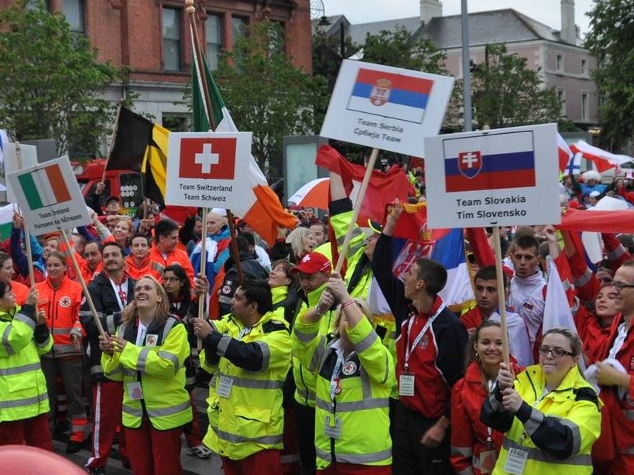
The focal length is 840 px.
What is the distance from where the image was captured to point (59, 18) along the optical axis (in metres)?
26.2

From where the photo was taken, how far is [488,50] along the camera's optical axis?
56556mm

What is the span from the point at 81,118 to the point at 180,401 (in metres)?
21.8

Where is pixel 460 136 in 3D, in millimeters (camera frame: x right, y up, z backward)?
(801, 565, -4798)

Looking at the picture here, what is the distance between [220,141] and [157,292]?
48.3 inches

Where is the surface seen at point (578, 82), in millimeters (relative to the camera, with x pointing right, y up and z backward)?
(23648, 14083, -78521)

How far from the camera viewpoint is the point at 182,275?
773 centimetres

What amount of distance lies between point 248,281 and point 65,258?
353cm

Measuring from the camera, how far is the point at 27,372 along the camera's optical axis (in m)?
7.22

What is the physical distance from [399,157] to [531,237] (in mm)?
23957

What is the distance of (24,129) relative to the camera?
25.7m

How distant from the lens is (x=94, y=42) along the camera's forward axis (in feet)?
110

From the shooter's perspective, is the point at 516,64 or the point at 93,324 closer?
the point at 93,324

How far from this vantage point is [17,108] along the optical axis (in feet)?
83.6

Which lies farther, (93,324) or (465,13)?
(465,13)

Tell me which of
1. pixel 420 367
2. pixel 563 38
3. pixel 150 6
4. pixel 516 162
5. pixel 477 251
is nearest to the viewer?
pixel 516 162

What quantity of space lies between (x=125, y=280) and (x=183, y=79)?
93.8 feet

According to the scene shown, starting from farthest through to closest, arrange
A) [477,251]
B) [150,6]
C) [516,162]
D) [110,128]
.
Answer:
1. [150,6]
2. [110,128]
3. [477,251]
4. [516,162]

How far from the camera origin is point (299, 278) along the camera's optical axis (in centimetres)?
680

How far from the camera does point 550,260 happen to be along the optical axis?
6.00 m

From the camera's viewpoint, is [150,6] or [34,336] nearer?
[34,336]

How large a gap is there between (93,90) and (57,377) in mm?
19943

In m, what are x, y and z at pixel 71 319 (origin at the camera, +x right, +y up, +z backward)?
(-2.56, -0.86, -8.66)
